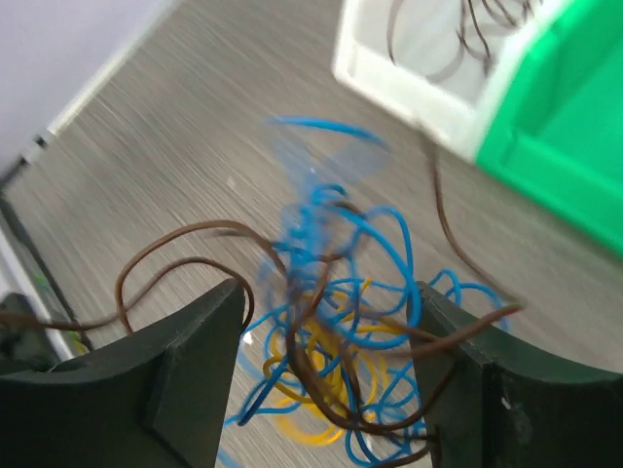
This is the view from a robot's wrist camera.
Quick one: the surface at column 270, row 129 nearer the lens than the surface at column 526, row 426? (Y/N)
N
Determine the distance from the surface at column 56, row 103 to the white bin at pixel column 391, row 82. Use centimeters.
44.2
I'd like to know the distance between the surface at column 400, row 263 and the surface at column 599, row 178. Use centimeters.
11.4
